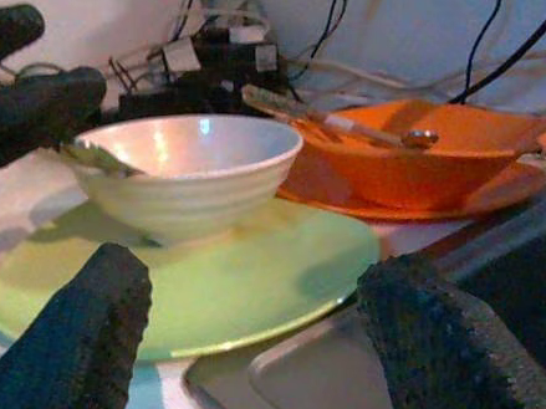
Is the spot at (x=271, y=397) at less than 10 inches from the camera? yes
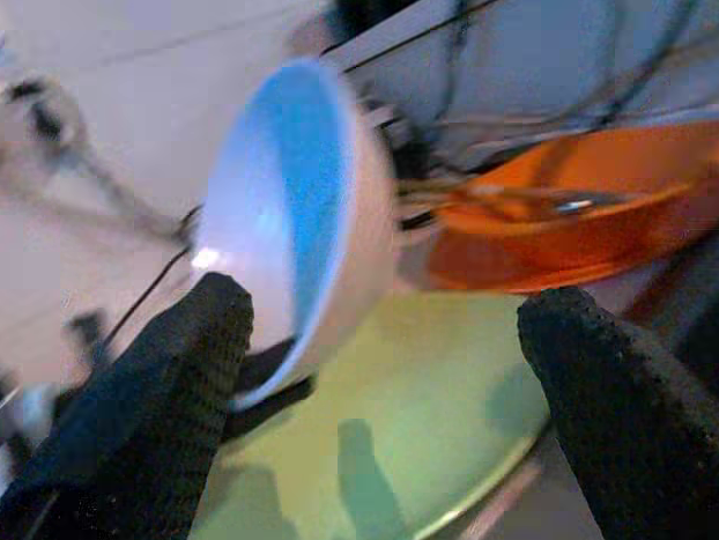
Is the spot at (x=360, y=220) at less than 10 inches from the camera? yes
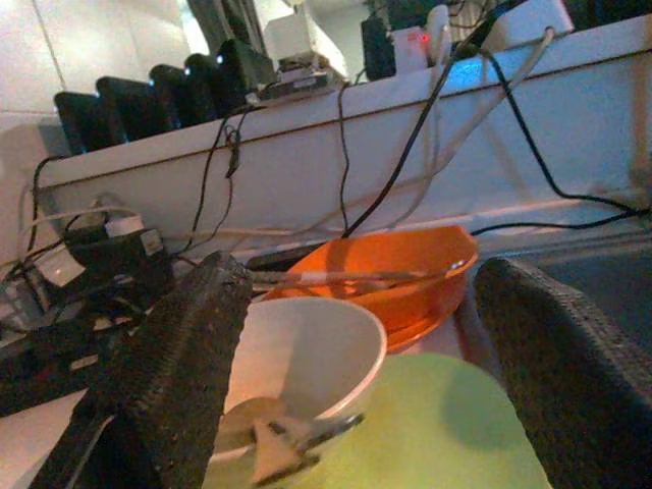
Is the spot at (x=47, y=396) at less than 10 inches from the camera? no
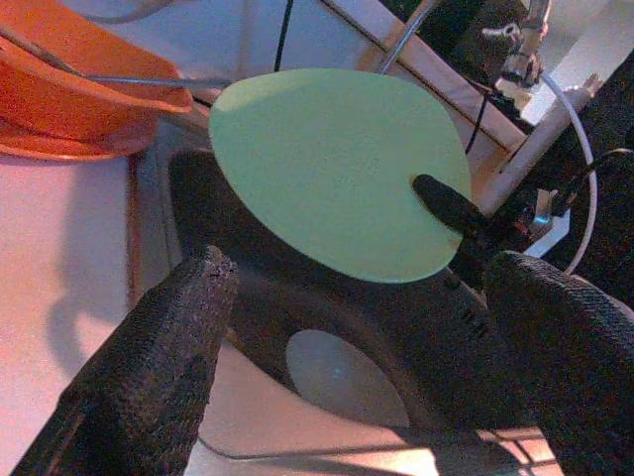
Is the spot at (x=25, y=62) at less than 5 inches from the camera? no
